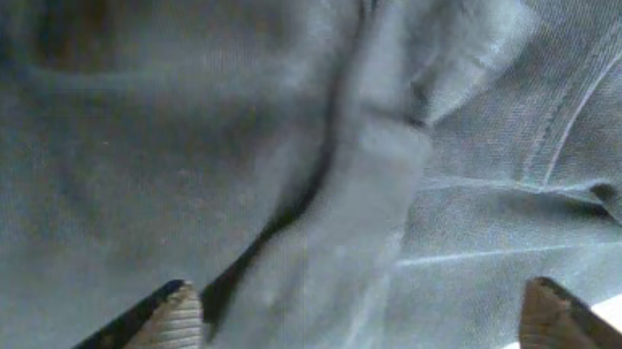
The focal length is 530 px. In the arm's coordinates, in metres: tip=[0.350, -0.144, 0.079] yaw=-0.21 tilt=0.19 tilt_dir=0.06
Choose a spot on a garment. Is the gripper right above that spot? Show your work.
Garment: at (332, 75)
Spot straight below the gripper: (314, 141)
Offset right in the picture ≈ 0.006 m
Offset up in the picture ≈ 0.020 m
Picture right, in the arm's axes = (cos(yaw), sin(yaw)) = (cos(-0.21), sin(-0.21)) = (0.978, -0.208)
Picture up, in the arm's axes = (-sin(yaw), cos(yaw)) = (0.208, 0.978)
Move = offset right × picture right + offset up × picture up = 0.006 × (0.978, -0.208) + 0.020 × (0.208, 0.978) = (0.010, 0.018) m
New position = tip + move = (0.350, -0.144) + (0.010, 0.018) = (0.360, -0.126) m
Length of the move = √(0.010² + 0.018²) = 0.021 m
Lined up (within 0.02 m)? 0.021 ≥ 0.02, so no
